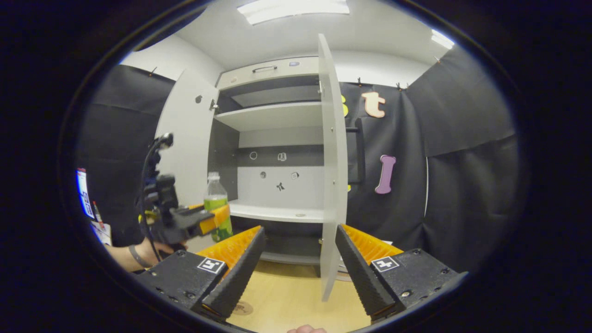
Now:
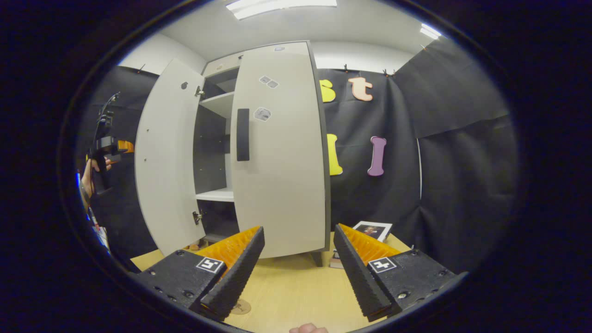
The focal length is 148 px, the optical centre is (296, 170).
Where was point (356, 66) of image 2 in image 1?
[370, 79]
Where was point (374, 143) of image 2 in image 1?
[384, 161]
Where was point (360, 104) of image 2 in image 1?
[373, 121]
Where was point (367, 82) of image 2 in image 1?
[380, 97]
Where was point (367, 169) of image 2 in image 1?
[375, 187]
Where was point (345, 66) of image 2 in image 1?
[358, 80]
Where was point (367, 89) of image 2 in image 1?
[380, 104]
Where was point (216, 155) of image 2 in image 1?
[229, 169]
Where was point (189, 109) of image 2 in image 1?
[204, 123]
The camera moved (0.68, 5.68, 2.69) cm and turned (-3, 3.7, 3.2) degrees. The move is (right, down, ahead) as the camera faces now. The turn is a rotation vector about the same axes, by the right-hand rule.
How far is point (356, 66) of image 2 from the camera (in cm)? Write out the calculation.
Same point in image 1: (370, 79)
Lens distortion: too large to triangulate
Estimated depth ≈ 95.3 cm
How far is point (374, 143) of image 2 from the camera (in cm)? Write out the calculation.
Same point in image 1: (384, 161)
Lens distortion: too large to triangulate
Estimated depth ≈ 85.5 cm
